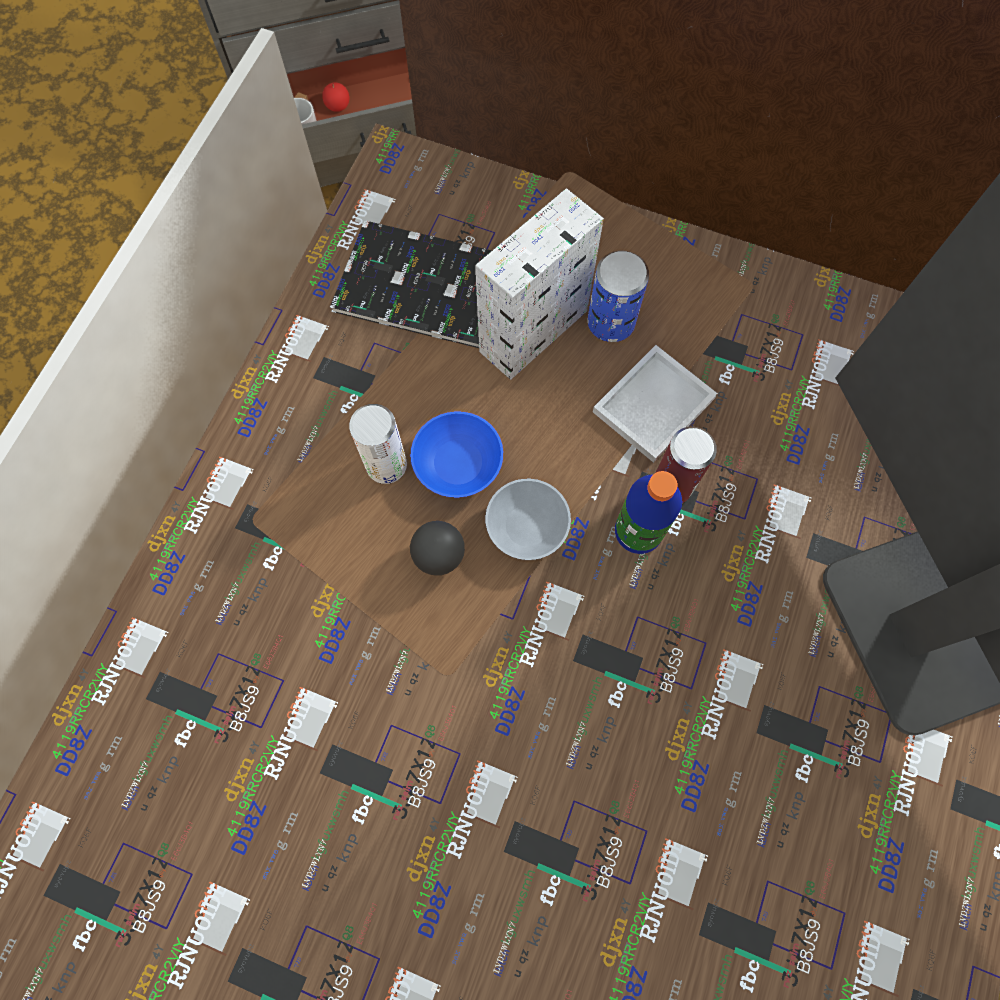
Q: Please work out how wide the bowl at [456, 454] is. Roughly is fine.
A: The bowl at [456, 454]: about 12 cm.
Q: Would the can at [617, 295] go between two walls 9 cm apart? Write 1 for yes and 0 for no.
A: 1
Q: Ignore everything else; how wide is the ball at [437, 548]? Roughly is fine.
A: Just about 6 cm.
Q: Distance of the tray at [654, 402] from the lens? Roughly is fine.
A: That's 112 cm.
